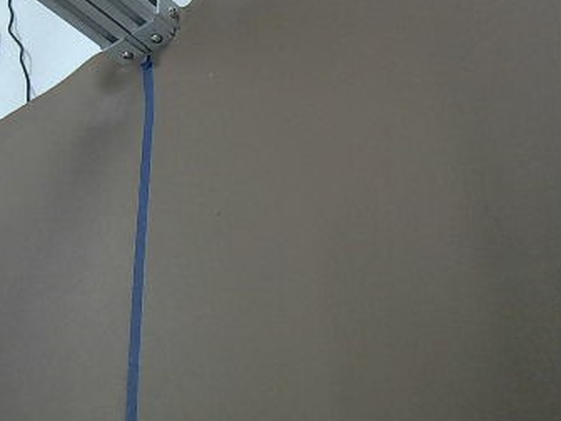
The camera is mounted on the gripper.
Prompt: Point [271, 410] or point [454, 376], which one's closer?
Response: point [454, 376]

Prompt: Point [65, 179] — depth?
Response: 65.6 centimeters

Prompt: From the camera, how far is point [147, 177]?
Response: 58.9 centimeters

